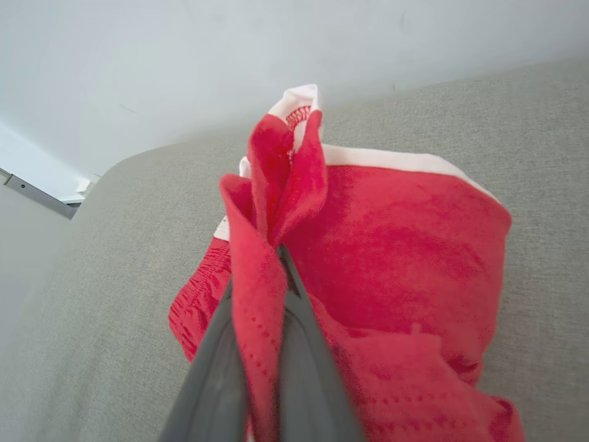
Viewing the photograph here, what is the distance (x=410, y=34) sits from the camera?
39.5 cm

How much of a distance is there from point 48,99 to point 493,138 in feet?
2.927

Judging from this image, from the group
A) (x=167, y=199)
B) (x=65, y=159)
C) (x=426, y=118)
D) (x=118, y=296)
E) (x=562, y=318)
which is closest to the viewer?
(x=562, y=318)

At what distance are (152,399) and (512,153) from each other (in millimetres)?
340

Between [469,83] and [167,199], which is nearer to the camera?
[469,83]

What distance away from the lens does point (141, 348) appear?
0.280 m

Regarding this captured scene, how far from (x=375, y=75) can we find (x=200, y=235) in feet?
1.098

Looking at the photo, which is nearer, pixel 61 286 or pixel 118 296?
pixel 118 296

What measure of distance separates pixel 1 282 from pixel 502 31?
144.1cm

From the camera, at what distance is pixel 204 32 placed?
1.517 ft

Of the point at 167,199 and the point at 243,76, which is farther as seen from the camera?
the point at 243,76

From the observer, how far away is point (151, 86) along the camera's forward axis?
577 millimetres

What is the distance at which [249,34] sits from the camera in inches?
17.63

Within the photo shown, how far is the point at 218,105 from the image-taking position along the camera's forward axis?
571 mm

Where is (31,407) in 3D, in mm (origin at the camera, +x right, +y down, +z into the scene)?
(-331, 235, 331)

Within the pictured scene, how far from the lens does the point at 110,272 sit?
1.272 feet

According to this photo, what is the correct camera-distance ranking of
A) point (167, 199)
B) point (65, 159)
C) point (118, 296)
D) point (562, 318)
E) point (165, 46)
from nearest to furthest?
1. point (562, 318)
2. point (118, 296)
3. point (167, 199)
4. point (165, 46)
5. point (65, 159)

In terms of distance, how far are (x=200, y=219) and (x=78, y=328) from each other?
22.0 cm

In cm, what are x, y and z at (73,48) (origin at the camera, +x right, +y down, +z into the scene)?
(-41.0, -32.3, 54.8)

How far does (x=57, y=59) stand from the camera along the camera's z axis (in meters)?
0.581

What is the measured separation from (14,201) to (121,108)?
74.6cm

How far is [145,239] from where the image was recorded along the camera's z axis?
1.265ft

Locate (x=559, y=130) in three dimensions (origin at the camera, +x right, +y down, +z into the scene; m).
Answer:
(0.178, -0.061, 0.212)
